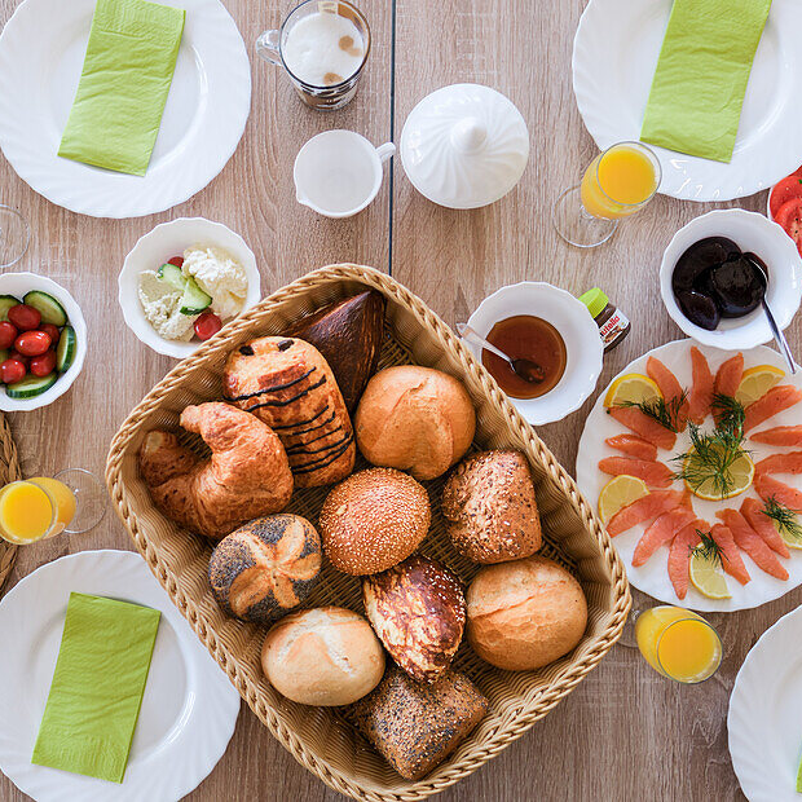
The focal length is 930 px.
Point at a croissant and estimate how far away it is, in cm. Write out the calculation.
Position in the image: (220, 475)
Opposite edges: (140, 470), (291, 472)
Size in the image = sqrt((291 - 140)^2 + (472 - 470)^2) = 151 px
Actual size ≈ 12.4 cm
Distance from the camera = focal length * actual size / size in the image = 930 * 12.4 / 151 = 76.4 cm
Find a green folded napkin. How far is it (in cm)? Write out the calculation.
Position in the image: (97, 687)
Opposite edges: (76, 772), (117, 602)
Size in the image = sqrt((117 - 76)^2 + (772 - 602)^2) = 175 px
Actual size ≈ 16.5 cm
Distance from the camera = focal length * actual size / size in the image = 930 * 16.5 / 175 = 87.7 cm
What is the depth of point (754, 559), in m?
0.855
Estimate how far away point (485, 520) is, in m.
0.746
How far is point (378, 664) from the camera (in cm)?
74.7
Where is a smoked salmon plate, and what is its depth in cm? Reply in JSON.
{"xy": [715, 474], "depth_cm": 86.0}
